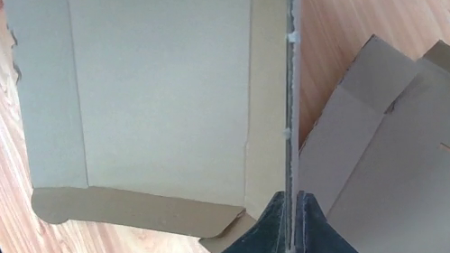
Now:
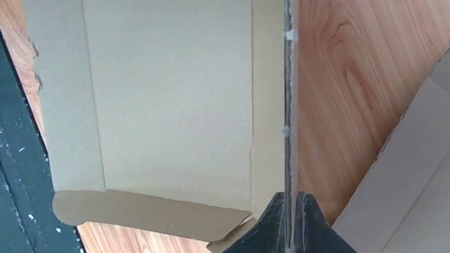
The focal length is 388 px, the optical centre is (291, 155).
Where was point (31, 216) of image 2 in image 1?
out of view
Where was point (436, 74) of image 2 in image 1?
[346, 82]
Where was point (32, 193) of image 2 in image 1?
out of view
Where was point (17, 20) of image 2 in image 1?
out of view
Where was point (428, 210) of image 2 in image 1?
[346, 213]
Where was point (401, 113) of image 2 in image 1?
[317, 120]
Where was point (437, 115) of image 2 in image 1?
[350, 121]
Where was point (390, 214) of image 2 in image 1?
hidden
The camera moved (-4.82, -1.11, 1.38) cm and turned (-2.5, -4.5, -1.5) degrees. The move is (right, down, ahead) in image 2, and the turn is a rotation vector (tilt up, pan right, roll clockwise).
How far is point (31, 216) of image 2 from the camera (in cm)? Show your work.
Match in image 1: out of view, so can't triangulate
Depth ≈ 46.0 cm
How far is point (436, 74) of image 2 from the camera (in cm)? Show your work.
Match in image 1: (346, 82)
Lens distortion: small
With the camera's turn undone = (346, 82) rotated by (2.5, 4.5, 1.5) degrees = (380, 65)
Parallax in x = 380 − 436 = -56 px
Pixels from centre = 380 − 291 = 89 px
Depth = (focal length × move right − pixels from centre × move ahead) ÷ parallax = (388 × (-4.82) − 89 × 1.38) ÷ (-56) = (-1870.16 − 122.82) ÷ (-56) = -1992.98 ÷ (-56) = 35.6 cm
